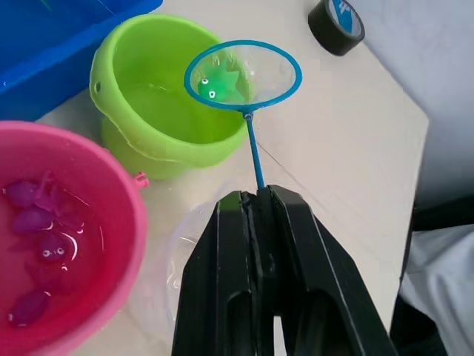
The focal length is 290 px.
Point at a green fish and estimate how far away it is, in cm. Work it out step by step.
Pixel: (216, 84)
Endpoints: (201, 80), (237, 80)
Apparent size = 237 − 201 = 36 px
Real size ≈ 2.4 cm
Distance from the camera = focal length × real size / apparent size = 290 × 2.4 / 36 = 19.3 cm
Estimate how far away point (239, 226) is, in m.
0.068
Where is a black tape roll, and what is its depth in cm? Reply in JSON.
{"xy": [335, 25], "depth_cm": 45.4}
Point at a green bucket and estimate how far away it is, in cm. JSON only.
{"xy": [159, 96], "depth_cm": 26.3}
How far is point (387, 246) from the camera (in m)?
0.389
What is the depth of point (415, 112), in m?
0.561
